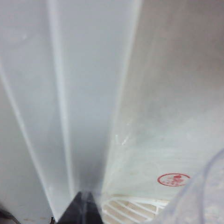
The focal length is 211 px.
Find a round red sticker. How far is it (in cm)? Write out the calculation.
Location: (174, 179)
Endpoints: (157, 180), (187, 180)
Apparent span = 187 − 157 = 30 px
Physical span ≈ 2.4 cm
Depth = focal length × physical span / apparent span = 211 × 2.4 / 30 = 16.9 cm
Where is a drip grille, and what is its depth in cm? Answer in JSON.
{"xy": [132, 207], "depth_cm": 20.1}
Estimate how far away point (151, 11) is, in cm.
7.7
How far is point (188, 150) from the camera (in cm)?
13.8
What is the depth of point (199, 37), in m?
0.08
